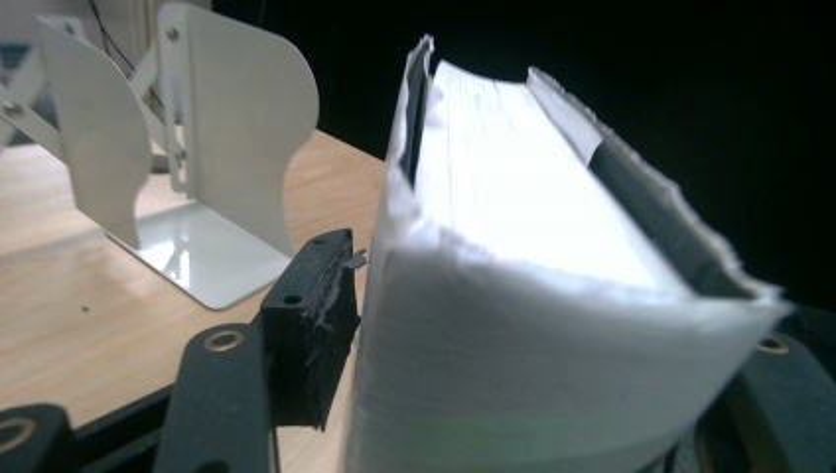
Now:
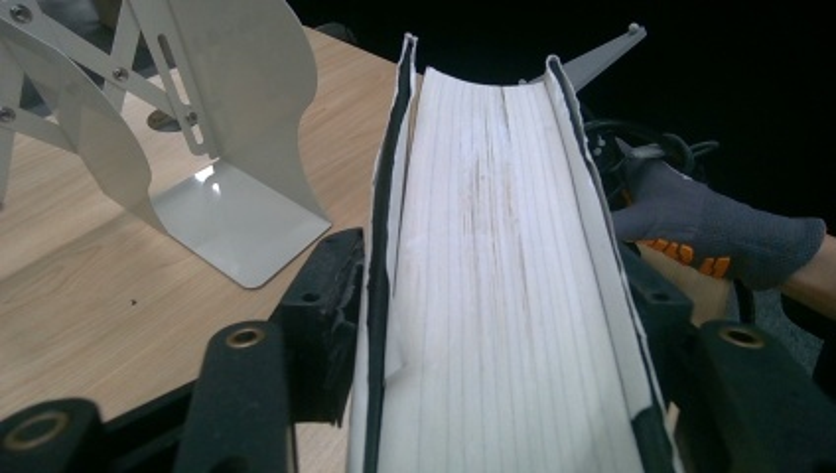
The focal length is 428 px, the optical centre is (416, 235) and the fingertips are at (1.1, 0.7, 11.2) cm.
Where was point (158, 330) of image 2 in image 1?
[109, 336]
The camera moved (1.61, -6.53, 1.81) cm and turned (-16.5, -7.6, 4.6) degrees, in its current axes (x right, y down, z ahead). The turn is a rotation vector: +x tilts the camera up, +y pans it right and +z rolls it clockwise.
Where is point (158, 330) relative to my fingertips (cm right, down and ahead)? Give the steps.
Match in image 1: (109, 336)
Lens distortion: small
Corrected for the turn = (109, 336) rotated by (16.5, 7.6, -4.6) degrees = (199, 227)
Parallax in y = 227 − 330 = -103 px
Pixels from centre = 227 − 235 = -8 px
Depth = (focal length × move down − pixels from centre × move ahead) / parallax = (428 × (-6.53) − (-8) × 1.81) / (-103) = (-2794.84 − (-14.48)) / (-103) = -2780.36 / (-103) = 27.0 cm
Right of the camera = (x − centre x) × depth / focal length = (158 − 416) × 27.0 / 428 = -16.3 cm
Down from the camera = (y − centre y) × depth / focal length = (330 − 235) × 27.0 / 428 = 6.0 cm
Offset = (right, down, depth) − fingertips = (-16.3, 6.0, 27.0) − (1.1, 0.7, 11.2) = (-17.4, 5.3, 15.8) cm
If I closed now, would that point be between the fingertips? no
